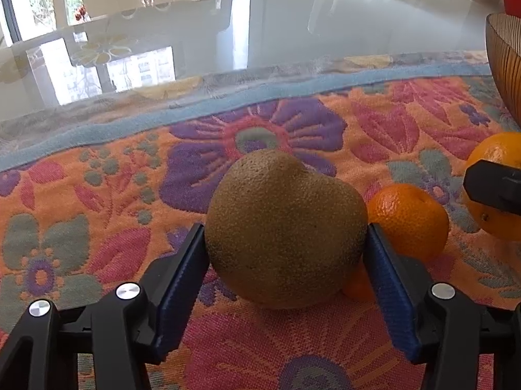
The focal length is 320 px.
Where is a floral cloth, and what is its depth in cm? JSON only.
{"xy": [78, 223], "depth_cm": 13.7}
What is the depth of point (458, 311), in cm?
6.4
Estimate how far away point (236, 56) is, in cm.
28.9
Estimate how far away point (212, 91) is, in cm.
23.8
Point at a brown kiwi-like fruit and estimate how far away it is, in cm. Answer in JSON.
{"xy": [285, 233], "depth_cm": 9.9}
